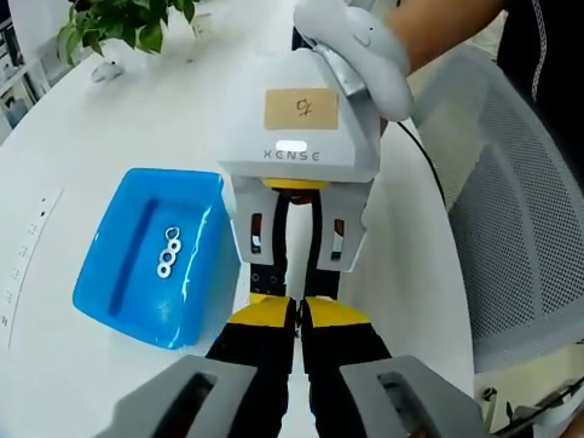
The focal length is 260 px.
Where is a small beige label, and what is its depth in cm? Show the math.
Location: (289, 108)
Edges: (265, 108), (337, 108)
Size in the image = 337 - 265 = 72 px
True size ≈ 2.6 cm
Depth = focal length * true size / size in the image = 260 * 2.6 / 72 = 9.4 cm
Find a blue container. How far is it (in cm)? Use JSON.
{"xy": [120, 290], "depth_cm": 20.3}
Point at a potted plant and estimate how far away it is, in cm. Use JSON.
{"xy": [131, 3], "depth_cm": 34.2}
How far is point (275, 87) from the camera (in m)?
0.09
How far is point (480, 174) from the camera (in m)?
0.28
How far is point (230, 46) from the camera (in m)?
0.61
